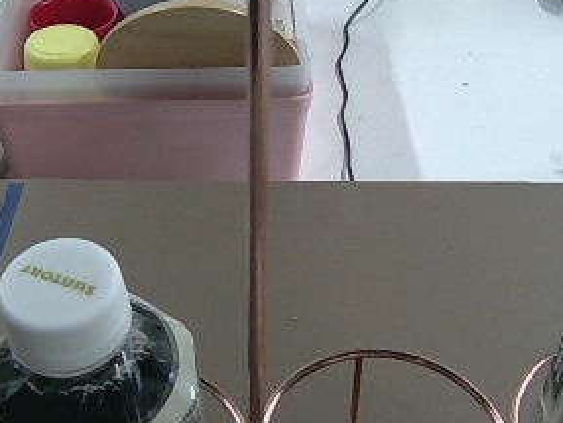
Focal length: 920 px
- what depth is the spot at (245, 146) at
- 689 mm.
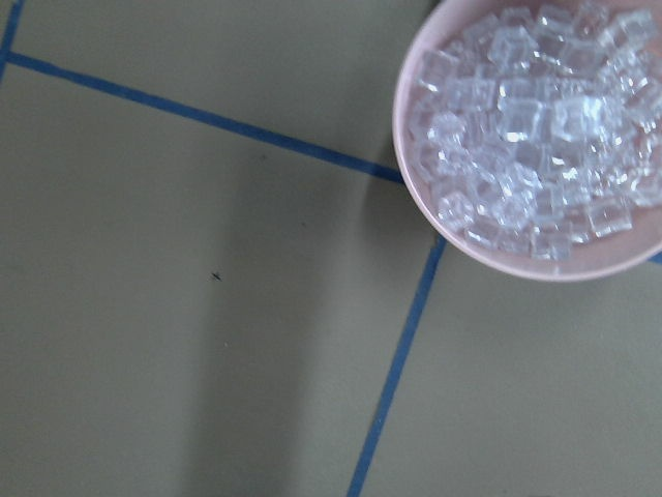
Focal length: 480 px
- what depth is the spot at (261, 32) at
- 395 mm.
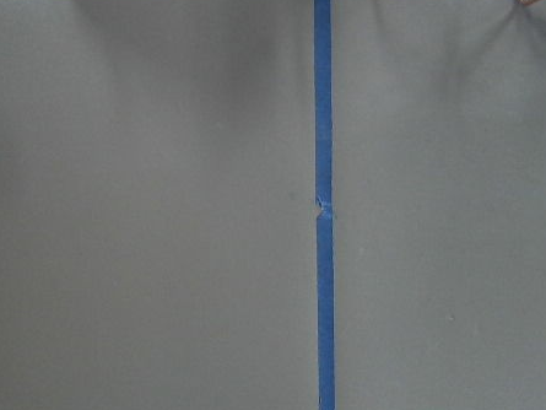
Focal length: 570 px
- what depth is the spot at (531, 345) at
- 360 mm.
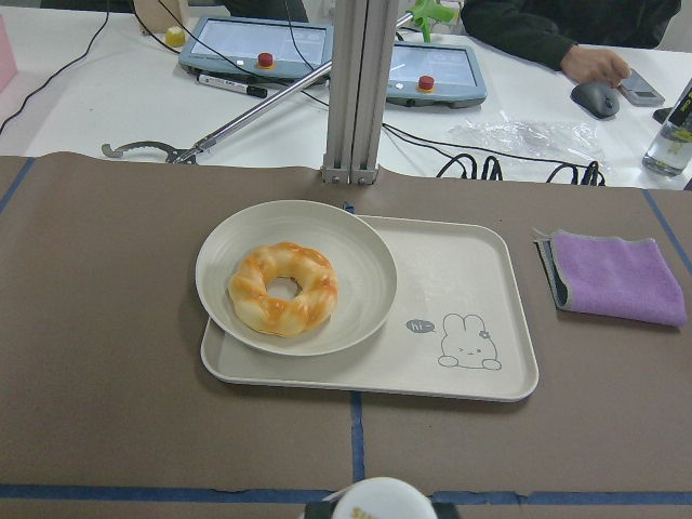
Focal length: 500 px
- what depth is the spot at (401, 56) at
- 1050 mm.
